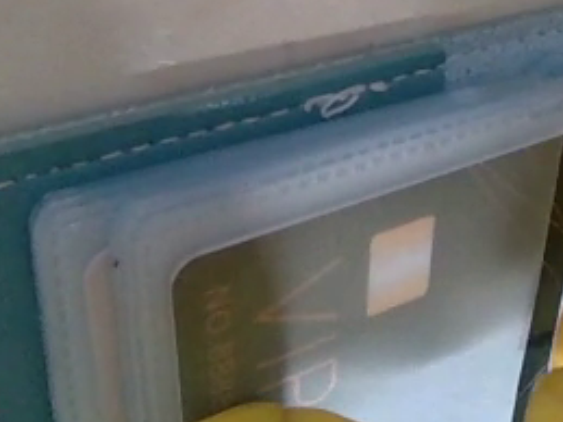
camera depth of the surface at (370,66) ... 9 cm.
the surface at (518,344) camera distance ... 11 cm.
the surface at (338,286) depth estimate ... 9 cm.
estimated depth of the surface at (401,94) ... 9 cm.
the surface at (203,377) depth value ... 9 cm.
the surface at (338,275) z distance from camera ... 9 cm.
